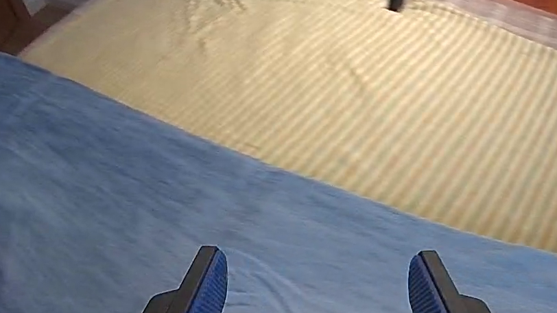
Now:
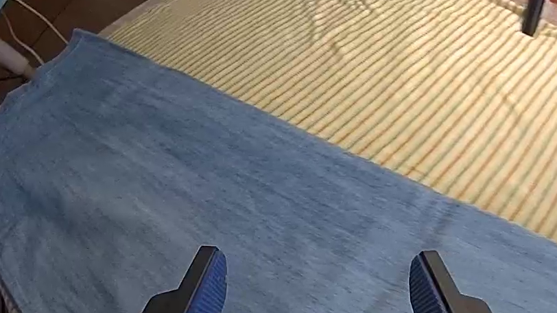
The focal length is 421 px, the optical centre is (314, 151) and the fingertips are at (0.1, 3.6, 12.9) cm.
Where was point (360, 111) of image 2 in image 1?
[211, 98]
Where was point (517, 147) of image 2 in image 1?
[359, 117]
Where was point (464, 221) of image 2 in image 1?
[284, 187]
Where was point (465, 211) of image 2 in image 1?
[288, 178]
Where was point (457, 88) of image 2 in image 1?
[305, 68]
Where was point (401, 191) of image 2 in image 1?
[229, 163]
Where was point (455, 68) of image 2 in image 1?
[308, 50]
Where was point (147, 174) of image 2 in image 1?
[34, 169]
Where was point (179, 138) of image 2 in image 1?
[61, 136]
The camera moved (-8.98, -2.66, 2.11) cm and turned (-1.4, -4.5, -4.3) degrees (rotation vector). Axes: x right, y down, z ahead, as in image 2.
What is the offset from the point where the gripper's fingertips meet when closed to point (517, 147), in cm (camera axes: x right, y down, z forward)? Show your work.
Match in image 1: (359, 117)
Lens distortion: too large to triangulate
Depth ≈ 27.7 cm
Right of the camera ≈ 14.6 cm
Down from the camera ≈ -0.3 cm
Offset = (right, down, depth) − fingertips = (14.6, -0.3, 27.7) − (0.1, 3.6, 12.9) = (14.5, -3.9, 14.8) cm
If I closed now, would that point be between the fingertips? no
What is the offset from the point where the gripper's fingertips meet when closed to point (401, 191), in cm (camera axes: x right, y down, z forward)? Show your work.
Match in image 1: (229, 163)
Lens distortion: small
Without the rotation = (229, 163) rotated by (1.4, 4.5, 4.3) degrees = (263, 148)
Disparity in x = 263 − 401 = -138 px
Pixels from centre = 263 − 314 = -51 px
Depth = (focal length × move right − pixels from centre × move ahead) ÷ disparity = (421 × (-8.98) − (-51) × 2.11) ÷ (-138) = (-3780.58 − (-107.61)) ÷ (-138) = -3672.97 ÷ (-138) = 26.6 cm
Right of the camera = (x − centre x) × depth ÷ focal length = (401 − 314) × 26.6 ÷ 421 = 5.5 cm
Down from the camera = (y − centre y) × depth ÷ focal length = (191 − 151) × 26.6 ÷ 421 = 2.5 cm
Offset = (right, down, depth) − fingertips = (5.5, 2.5, 26.6) − (0.1, 3.6, 12.9) = (5.4, -1.1, 13.7) cm
If I closed now, would that point be between the fingertips? no
